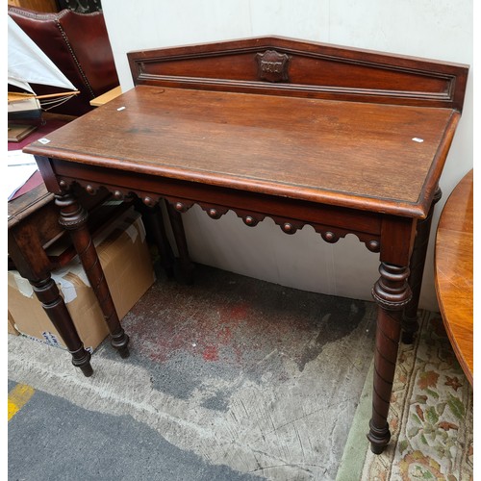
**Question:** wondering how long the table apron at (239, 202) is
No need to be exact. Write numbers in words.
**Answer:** Eighty-six centimetres

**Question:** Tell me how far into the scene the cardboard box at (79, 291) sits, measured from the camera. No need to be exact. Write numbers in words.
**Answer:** Two hundred twenty centimetres

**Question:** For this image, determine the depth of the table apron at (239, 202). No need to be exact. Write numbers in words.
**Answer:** One hundred sixty-five centimetres

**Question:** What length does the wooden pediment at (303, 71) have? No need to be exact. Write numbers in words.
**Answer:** Ninety centimetres

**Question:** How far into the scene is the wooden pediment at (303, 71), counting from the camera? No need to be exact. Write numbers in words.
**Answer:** One hundred ninety-one centimetres

